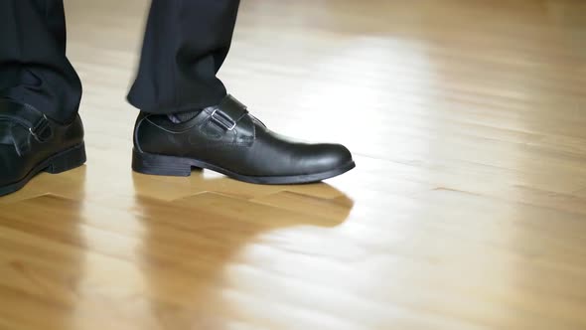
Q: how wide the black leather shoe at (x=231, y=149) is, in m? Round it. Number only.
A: 0.1
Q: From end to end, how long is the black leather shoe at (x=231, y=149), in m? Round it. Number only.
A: 0.3
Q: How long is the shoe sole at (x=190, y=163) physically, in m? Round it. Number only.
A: 0.3
